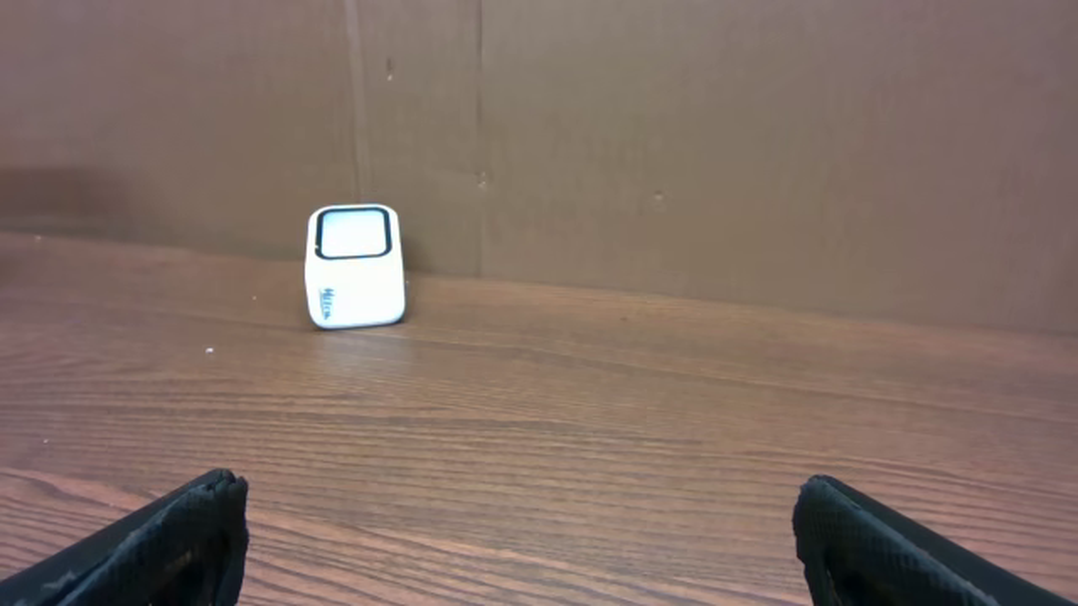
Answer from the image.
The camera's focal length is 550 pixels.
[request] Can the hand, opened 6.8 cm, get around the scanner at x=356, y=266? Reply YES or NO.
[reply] NO
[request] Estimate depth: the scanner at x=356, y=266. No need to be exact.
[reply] 51 cm
